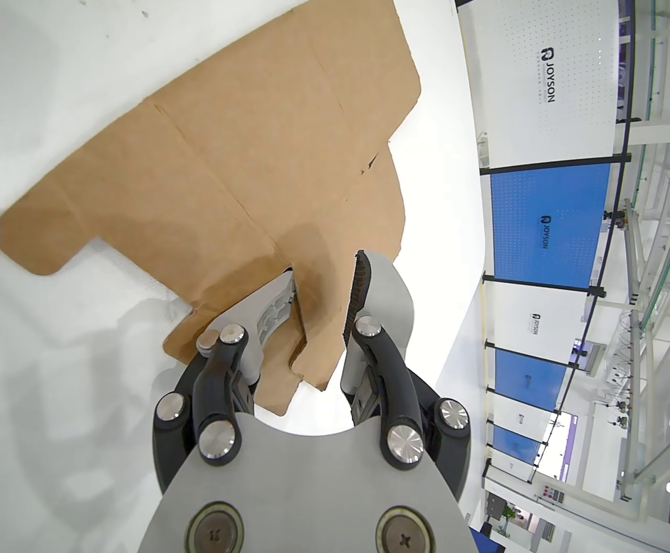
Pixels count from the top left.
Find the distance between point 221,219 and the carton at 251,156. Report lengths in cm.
Roughly 3.2 centimeters

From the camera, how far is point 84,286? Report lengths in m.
Roughly 0.080 meters

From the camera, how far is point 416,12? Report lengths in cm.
Roughly 20.3 centimeters

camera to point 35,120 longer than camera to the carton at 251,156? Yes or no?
No

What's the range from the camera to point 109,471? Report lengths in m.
Roughly 0.088 meters

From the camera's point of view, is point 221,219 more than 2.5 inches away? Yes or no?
Yes

